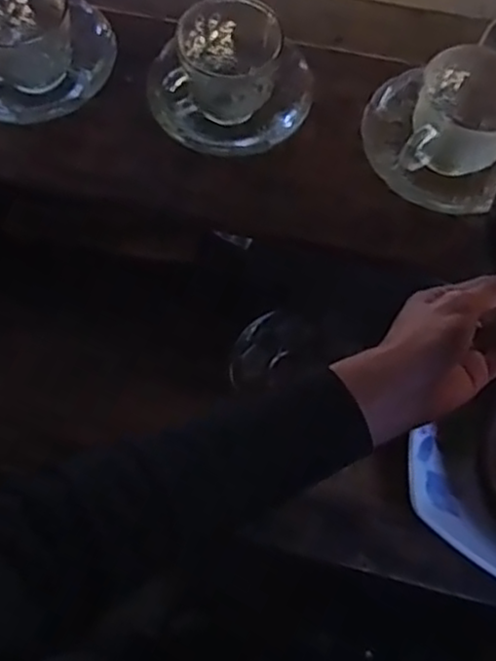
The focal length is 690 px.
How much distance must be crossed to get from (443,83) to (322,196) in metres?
0.127

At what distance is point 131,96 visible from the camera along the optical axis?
1.863 ft

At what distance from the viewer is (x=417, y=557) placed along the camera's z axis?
605 millimetres

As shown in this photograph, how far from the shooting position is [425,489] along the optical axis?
1.980ft

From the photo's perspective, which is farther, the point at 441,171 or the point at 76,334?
the point at 76,334

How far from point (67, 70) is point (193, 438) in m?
0.353

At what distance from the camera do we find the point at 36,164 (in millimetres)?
548

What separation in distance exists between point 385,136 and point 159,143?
183 mm

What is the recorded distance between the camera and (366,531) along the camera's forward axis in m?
0.602

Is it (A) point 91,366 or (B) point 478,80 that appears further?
(A) point 91,366

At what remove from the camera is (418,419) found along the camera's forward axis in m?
0.449

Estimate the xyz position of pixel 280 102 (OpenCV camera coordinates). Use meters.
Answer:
(0.027, -0.193, 0.583)

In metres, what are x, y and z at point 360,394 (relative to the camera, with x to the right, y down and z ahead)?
(0.068, 0.039, 0.432)

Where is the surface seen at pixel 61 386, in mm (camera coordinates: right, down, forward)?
(-171, 52, 627)

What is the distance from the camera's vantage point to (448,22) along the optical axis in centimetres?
78.7

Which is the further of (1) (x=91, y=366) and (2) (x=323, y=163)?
(1) (x=91, y=366)

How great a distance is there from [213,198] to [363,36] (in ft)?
1.319

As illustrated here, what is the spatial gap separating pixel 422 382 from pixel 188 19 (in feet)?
1.073

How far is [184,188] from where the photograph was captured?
55.2 cm

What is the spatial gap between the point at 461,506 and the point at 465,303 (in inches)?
9.21

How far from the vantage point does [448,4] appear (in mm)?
991
